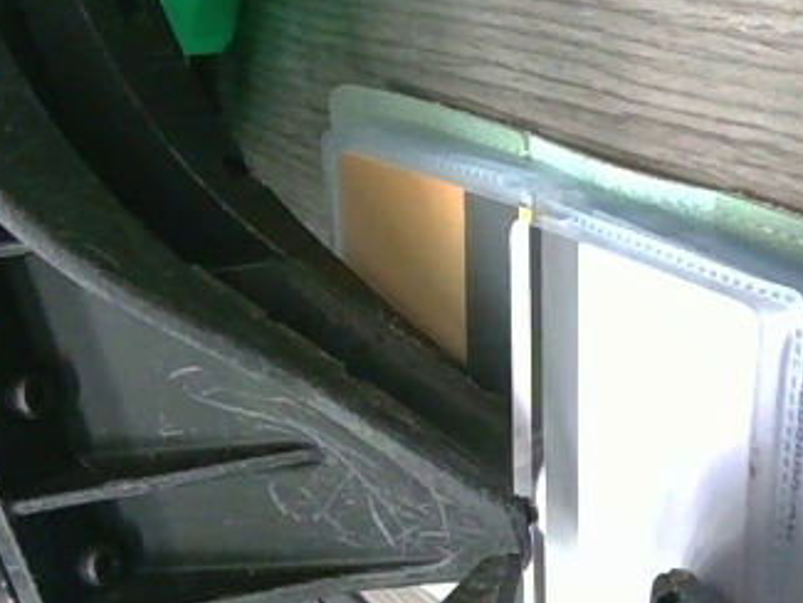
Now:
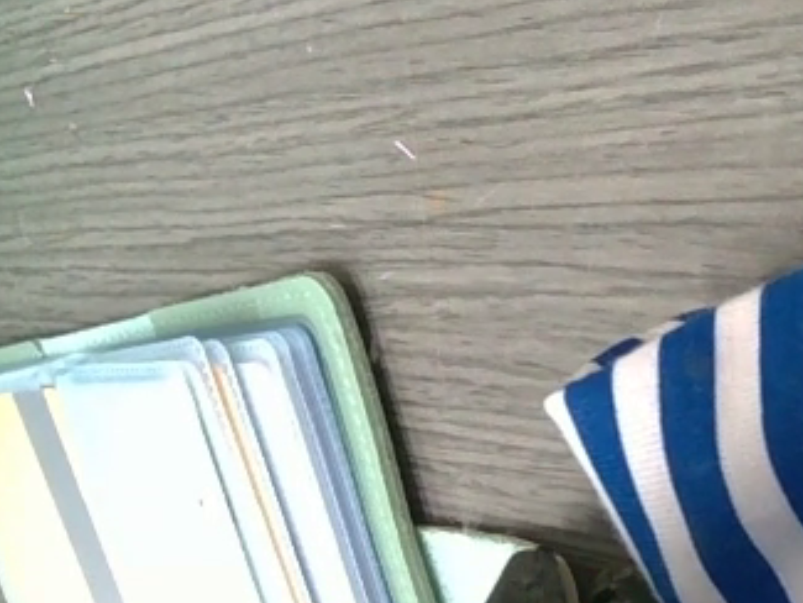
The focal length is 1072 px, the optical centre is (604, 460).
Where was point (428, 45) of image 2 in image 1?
out of view
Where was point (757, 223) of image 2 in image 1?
out of view
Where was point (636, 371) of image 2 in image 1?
out of view
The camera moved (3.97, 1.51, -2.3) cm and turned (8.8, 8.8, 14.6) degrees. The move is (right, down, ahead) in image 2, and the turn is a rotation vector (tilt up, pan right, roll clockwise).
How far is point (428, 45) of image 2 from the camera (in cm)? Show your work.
Match in image 1: out of view, so can't triangulate
Estimated depth ~ 13.6 cm
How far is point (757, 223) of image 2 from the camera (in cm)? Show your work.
Match in image 1: out of view, so can't triangulate
Estimated depth ~ 11.7 cm
